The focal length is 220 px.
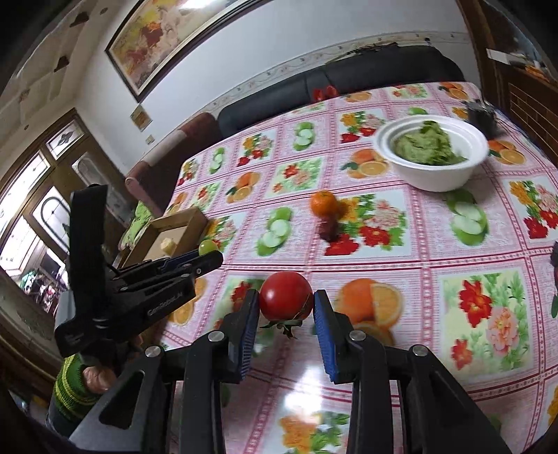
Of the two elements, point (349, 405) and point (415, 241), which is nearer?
point (349, 405)

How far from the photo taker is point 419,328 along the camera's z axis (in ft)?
0.457

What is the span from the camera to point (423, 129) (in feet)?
0.675

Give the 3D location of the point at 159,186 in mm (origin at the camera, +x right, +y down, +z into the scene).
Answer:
(-875, -375, 1282)

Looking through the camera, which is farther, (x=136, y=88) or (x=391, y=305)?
(x=136, y=88)

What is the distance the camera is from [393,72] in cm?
87.1

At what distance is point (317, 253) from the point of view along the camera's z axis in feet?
0.796

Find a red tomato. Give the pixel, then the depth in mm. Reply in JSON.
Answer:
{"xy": [286, 295], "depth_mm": 112}

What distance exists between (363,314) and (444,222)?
133 mm

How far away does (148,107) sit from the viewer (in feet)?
5.586

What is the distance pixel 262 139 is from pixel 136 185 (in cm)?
117.0

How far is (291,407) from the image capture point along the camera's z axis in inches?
5.51

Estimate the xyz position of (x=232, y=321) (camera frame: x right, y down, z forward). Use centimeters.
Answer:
(-2.4, 3.7, 9.1)

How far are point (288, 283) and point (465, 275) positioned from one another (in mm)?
164

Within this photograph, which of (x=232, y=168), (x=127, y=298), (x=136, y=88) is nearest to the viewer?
(x=127, y=298)

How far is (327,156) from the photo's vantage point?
360 mm

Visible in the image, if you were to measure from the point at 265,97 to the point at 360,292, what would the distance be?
1.563m

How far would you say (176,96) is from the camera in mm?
1587
